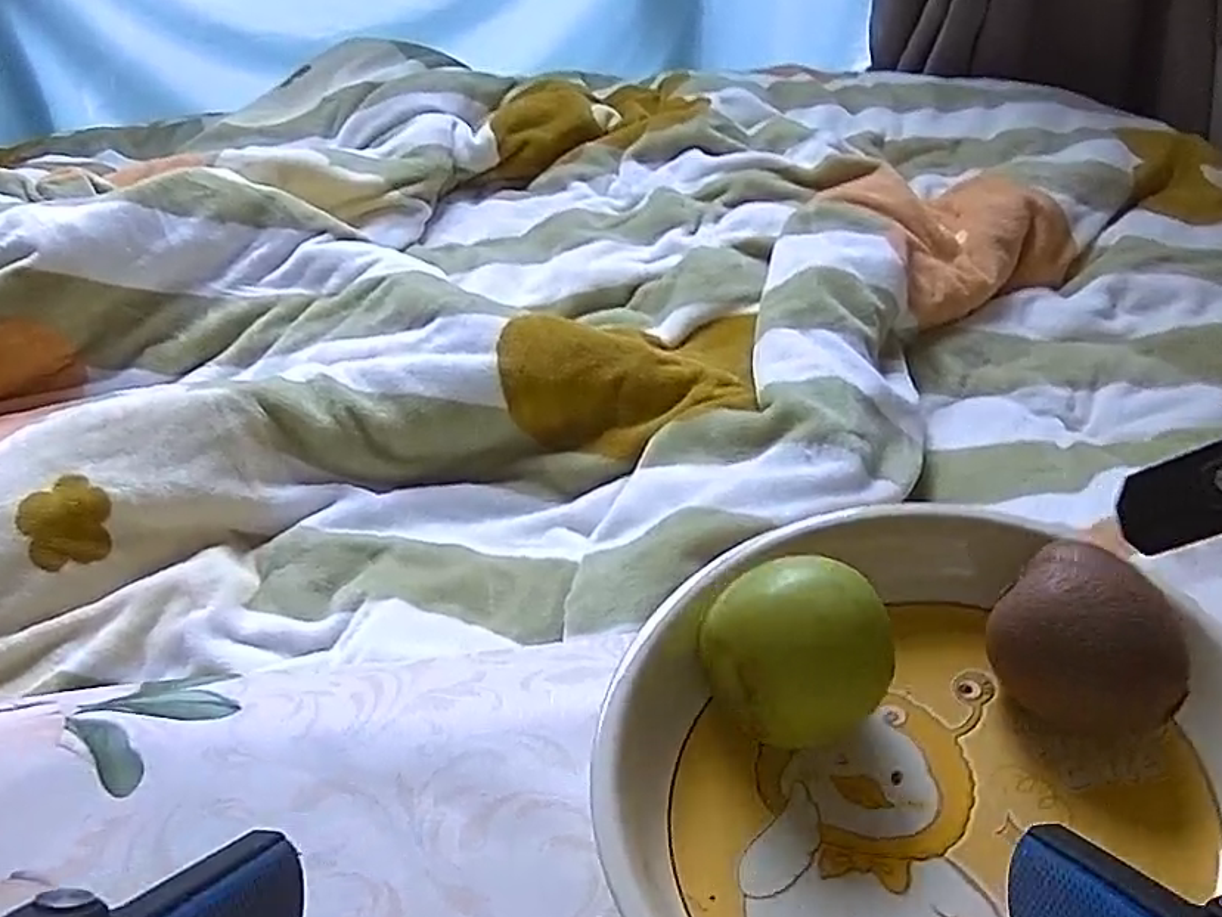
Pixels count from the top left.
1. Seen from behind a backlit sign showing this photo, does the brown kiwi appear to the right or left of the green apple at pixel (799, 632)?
Left.
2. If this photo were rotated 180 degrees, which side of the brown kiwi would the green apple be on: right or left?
Right.
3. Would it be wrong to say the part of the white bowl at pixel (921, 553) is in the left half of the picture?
Yes.
